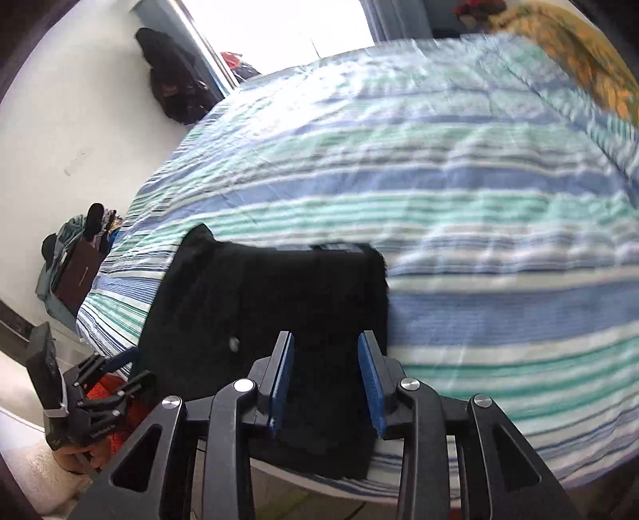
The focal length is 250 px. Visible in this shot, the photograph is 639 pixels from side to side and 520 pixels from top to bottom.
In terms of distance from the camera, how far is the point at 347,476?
0.486ft

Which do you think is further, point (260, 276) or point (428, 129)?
point (428, 129)

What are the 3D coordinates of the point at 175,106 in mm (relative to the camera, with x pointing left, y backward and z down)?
(1553, -1813, -1780)

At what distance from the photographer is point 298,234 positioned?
0.307 meters

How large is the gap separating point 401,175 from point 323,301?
0.698 feet

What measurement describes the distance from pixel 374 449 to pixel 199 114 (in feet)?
9.709

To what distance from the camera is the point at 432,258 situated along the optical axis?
220 millimetres

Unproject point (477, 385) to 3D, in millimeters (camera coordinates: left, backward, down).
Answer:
(-120, -147, 86)

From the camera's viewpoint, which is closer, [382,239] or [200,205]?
[382,239]

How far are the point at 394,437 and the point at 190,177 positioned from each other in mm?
727

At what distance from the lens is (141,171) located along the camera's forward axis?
172.5 cm

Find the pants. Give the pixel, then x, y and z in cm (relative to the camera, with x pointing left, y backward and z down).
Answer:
(259, 312), at (6.1, -23.5, 3.7)

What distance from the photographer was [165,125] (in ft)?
6.139

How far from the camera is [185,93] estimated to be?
1726 millimetres

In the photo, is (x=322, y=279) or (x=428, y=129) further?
(x=428, y=129)

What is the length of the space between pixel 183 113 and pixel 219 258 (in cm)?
274.1

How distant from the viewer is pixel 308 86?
0.708 m

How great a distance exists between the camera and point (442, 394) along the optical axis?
0.510 feet
